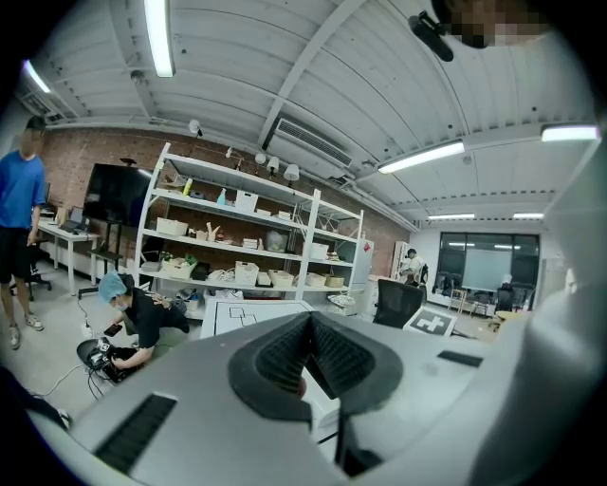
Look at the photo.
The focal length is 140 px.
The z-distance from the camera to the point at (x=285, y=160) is 2.3m.
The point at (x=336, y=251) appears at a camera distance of 2.9m.
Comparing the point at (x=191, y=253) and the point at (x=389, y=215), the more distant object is the point at (x=389, y=215).
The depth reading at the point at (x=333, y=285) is 2.2m.
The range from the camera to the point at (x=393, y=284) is 1.3m.
